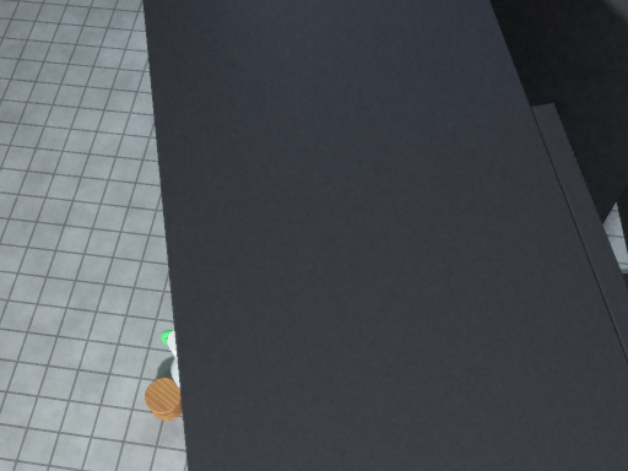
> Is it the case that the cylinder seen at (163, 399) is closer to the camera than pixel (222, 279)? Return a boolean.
False
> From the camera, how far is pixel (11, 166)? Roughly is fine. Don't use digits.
Fifty-one inches.
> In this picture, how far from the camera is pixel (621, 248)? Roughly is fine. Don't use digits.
Forty-six inches.
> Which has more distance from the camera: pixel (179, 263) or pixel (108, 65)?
Pixel (108, 65).
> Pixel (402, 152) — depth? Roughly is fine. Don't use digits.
Seventeen inches.
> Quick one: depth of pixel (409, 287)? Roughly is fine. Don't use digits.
Fifteen inches.
